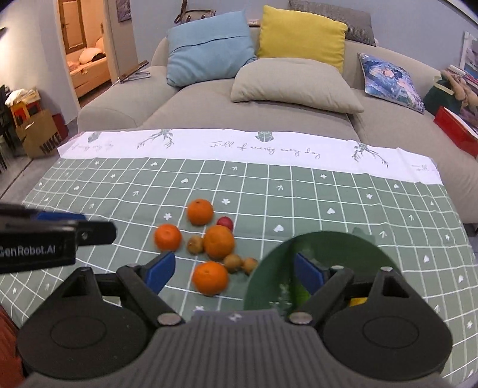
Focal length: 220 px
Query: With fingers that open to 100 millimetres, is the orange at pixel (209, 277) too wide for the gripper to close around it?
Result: no
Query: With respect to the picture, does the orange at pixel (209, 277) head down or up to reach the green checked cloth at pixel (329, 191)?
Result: up
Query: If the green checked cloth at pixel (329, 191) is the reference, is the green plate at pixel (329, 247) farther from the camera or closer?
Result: closer
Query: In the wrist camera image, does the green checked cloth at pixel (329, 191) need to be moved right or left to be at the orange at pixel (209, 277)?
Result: left
